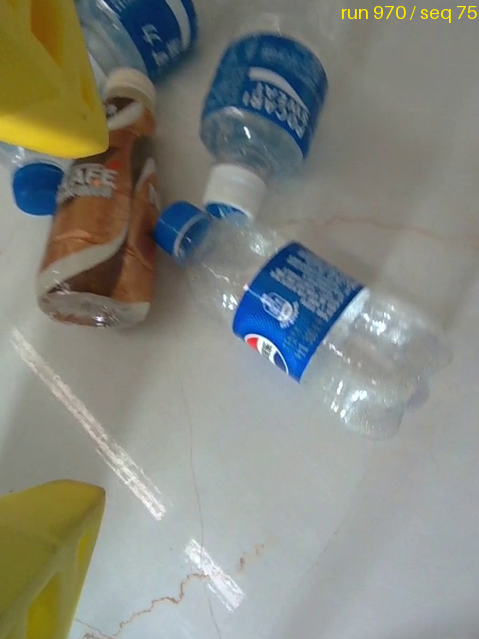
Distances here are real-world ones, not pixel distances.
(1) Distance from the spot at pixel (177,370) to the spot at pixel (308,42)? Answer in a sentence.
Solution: The distance from the spot at pixel (308,42) to the spot at pixel (177,370) is 189 mm.
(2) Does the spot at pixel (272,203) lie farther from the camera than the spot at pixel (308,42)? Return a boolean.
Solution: true
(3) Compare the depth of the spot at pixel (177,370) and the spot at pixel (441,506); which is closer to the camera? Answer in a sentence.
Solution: When the spot at pixel (177,370) and the spot at pixel (441,506) are compared by distance to the camera, the closer is the spot at pixel (441,506).
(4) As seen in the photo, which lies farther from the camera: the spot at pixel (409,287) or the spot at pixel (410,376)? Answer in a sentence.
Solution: Ranking the spot at pixel (409,287) and the spot at pixel (410,376) by depth, the farther comes out as the spot at pixel (409,287).
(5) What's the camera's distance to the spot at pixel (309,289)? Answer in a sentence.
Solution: Measured from the camera, the spot at pixel (309,289) is 182 mm away.
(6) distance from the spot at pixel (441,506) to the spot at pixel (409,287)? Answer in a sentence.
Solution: Measured point to point, the spot at pixel (441,506) and the spot at pixel (409,287) are 112 mm apart.
